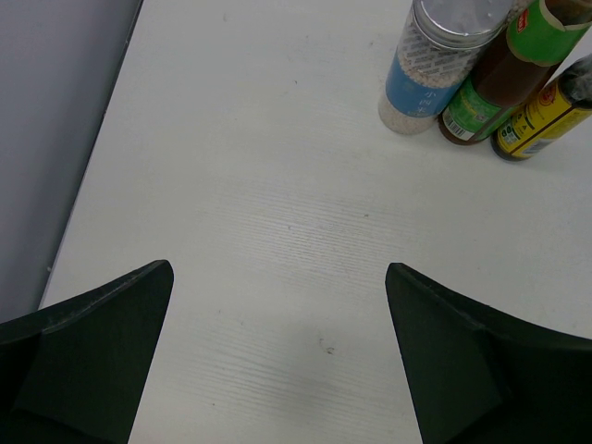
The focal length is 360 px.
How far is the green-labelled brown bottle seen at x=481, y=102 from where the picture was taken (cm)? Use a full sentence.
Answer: In camera coordinates, the green-labelled brown bottle seen at x=481, y=102 has a depth of 27.9 cm.
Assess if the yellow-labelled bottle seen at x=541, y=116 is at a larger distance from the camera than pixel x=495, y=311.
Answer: yes
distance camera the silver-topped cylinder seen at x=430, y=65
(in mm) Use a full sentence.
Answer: Along the camera's viewing axis, the silver-topped cylinder seen at x=430, y=65 is 244 mm out.
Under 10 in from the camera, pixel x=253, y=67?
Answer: no
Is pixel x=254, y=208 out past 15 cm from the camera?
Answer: yes
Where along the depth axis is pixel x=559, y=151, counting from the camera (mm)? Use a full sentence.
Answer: The z-distance from the camera to pixel x=559, y=151 is 340 mm.
